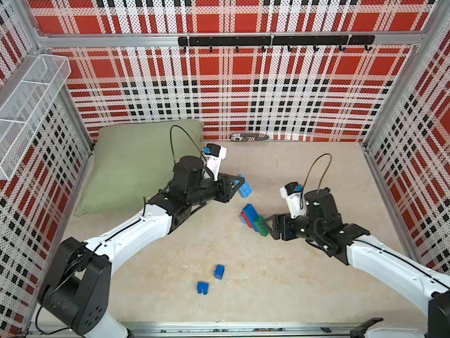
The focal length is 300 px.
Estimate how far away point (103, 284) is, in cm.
45.1
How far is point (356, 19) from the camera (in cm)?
88.5
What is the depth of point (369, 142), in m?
1.24
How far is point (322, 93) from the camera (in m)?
1.11
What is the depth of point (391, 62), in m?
1.00
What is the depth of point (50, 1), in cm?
84.4
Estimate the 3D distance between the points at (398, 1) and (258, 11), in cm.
40.0
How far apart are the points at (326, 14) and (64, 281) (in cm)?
94.7
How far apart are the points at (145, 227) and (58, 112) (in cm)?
74.7
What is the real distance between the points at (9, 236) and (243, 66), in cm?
87.6
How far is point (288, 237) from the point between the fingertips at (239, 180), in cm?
19.9
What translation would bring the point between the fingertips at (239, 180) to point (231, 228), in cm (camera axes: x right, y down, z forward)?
-1.6, 16.6, 16.2
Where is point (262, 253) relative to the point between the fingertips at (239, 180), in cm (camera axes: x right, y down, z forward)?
8.1, 23.2, 10.4
